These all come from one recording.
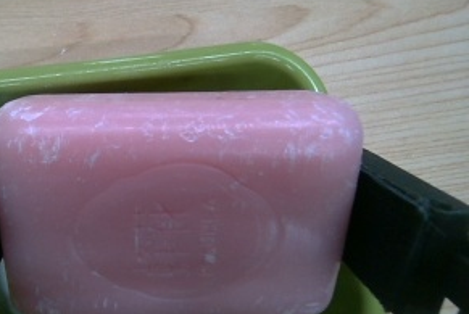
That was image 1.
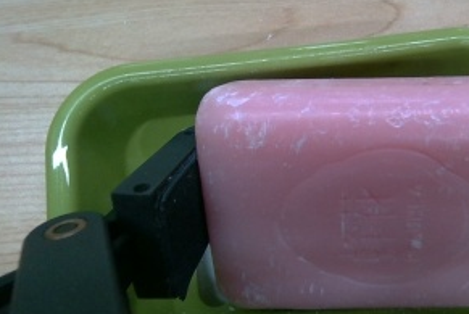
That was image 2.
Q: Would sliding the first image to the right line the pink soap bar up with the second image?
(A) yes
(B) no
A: A
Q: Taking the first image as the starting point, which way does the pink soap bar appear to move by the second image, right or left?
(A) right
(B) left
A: A
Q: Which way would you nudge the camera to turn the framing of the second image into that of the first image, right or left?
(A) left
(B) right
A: B
